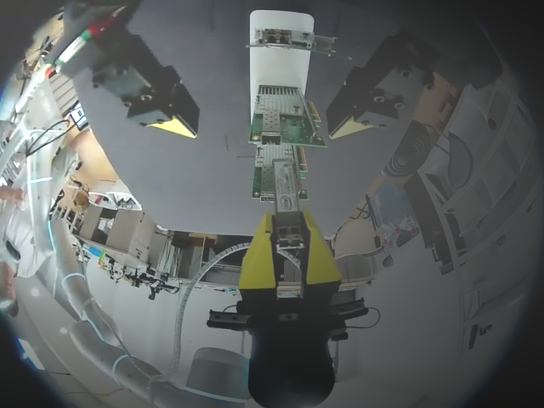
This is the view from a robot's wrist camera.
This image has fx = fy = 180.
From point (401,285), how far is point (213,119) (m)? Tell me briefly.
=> Close to 2.62 m.
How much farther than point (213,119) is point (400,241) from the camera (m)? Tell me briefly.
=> Depth difference is 1.48 m.
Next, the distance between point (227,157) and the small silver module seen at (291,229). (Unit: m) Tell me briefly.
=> That's roughly 0.26 m.
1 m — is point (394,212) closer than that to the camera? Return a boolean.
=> False
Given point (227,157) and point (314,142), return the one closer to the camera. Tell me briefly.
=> It looks like point (314,142) is nearer.
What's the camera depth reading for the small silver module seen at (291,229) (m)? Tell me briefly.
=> The small silver module seen at (291,229) sits about 0.13 m away.
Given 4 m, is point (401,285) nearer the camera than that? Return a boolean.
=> True
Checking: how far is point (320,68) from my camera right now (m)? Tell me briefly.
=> Point (320,68) sits about 0.19 m away.
